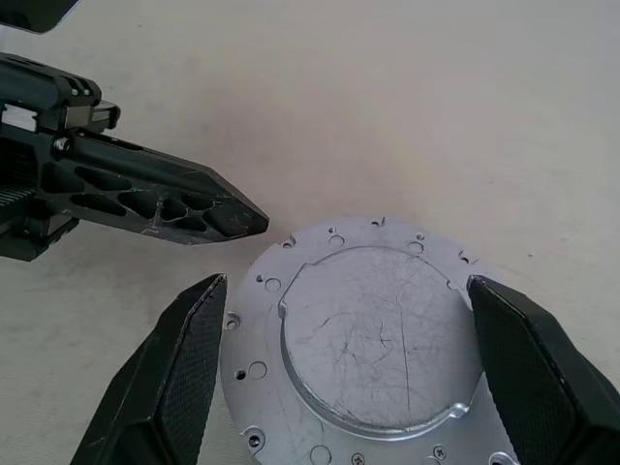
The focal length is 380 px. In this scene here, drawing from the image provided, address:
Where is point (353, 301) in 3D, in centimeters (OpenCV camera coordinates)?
(1.3, 1.9, 9.9)

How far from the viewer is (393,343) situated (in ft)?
0.304

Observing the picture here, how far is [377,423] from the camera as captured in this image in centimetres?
8.3

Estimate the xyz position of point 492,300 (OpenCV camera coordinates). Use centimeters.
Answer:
(4.5, 1.7, 9.1)

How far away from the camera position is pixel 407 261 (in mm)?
108

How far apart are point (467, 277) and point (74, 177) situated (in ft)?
0.399

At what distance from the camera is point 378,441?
83mm

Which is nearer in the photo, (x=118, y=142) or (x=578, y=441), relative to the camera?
(x=578, y=441)

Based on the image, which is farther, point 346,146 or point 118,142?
point 346,146

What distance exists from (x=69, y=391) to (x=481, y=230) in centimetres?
16.9

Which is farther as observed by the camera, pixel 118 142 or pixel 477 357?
pixel 118 142

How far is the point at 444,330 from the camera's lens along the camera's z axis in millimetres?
95

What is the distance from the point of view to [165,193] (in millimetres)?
123

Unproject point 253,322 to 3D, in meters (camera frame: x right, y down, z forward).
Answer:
(-0.014, 0.025, 0.102)

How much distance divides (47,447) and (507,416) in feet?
0.429

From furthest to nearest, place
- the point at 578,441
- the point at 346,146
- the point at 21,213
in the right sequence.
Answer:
1. the point at 346,146
2. the point at 21,213
3. the point at 578,441

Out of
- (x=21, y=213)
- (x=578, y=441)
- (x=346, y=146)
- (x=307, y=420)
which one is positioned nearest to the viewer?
(x=578, y=441)

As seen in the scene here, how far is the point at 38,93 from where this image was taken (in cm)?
10.6

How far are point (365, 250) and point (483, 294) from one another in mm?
33

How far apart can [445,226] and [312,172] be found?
0.067 m

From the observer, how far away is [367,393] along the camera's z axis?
8.5 cm

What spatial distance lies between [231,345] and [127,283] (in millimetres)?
65

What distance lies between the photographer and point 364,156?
7.75 inches
